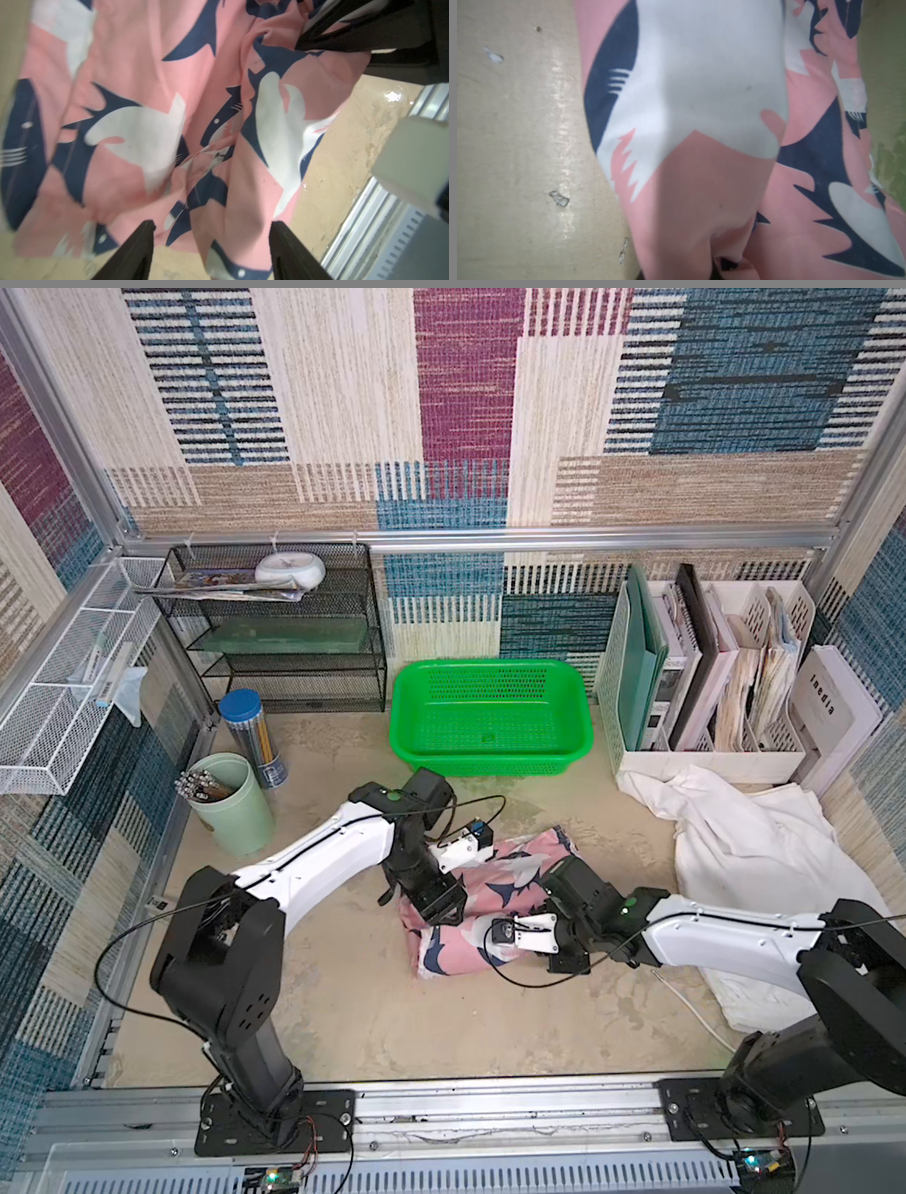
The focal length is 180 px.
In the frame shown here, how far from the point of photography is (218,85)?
0.504 ft

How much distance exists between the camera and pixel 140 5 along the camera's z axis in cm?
11.2

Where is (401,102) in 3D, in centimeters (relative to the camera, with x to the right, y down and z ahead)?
(21.3, -4.3, 22.9)

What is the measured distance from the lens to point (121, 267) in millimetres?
67

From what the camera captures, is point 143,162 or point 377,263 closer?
point 143,162

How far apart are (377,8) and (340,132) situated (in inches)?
5.16

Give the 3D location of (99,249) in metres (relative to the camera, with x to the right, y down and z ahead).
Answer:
(-0.085, 0.069, 0.127)

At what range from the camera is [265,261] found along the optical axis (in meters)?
0.114

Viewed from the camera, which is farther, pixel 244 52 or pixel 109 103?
pixel 244 52

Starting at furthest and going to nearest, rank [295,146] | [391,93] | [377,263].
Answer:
[377,263] > [391,93] > [295,146]

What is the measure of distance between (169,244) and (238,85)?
146mm

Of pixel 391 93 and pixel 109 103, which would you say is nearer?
pixel 109 103

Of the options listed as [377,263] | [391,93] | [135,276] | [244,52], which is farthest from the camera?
[377,263]

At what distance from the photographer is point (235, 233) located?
11.3 cm

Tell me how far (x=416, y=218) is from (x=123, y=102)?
16.27 inches

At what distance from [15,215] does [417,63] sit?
265mm

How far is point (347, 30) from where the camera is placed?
4.32 inches

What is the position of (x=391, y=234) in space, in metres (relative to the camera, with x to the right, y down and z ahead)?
(0.238, 0.126, 0.285)

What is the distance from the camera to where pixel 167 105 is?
0.122 metres

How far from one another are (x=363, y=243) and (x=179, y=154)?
28.5cm

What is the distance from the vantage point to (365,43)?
0.107 meters

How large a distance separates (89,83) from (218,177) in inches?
4.31

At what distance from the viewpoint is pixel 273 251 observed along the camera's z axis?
99 mm
